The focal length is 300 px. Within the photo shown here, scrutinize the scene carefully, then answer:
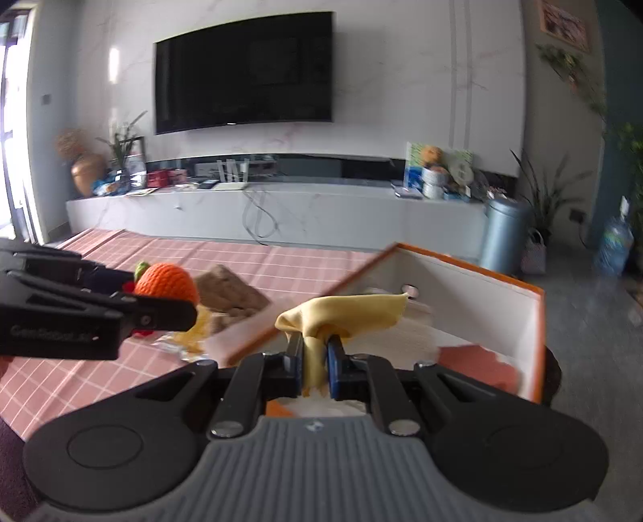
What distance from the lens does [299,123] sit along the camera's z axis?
1.64 metres

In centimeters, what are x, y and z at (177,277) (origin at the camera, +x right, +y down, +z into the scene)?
(-8.2, 0.4, 16.3)

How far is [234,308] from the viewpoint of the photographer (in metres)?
0.36

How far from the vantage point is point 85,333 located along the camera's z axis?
0.280 feet

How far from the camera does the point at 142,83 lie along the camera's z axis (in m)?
1.60

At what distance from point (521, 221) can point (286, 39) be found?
156.7 centimetres

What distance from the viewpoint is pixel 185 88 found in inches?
59.78

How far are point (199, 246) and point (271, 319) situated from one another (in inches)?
16.42

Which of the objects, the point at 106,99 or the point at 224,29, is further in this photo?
the point at 106,99

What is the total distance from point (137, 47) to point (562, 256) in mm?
3449

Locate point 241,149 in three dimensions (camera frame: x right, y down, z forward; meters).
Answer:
(-0.486, -0.766, 1.768)

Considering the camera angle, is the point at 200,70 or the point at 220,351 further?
the point at 200,70

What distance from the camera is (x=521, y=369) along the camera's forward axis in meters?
0.24

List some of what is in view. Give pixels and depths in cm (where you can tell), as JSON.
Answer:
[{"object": "yellow packet", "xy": [197, 327]}, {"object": "yellow cloth", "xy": [346, 311], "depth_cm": 13.9}, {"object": "low TV console", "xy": [281, 213], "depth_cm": 164.1}, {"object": "box", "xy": [474, 269], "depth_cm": 34.4}]

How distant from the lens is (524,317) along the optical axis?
0.31 metres

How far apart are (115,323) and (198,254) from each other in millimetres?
576

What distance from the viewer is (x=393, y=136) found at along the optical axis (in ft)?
5.20

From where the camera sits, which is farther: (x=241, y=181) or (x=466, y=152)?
(x=241, y=181)
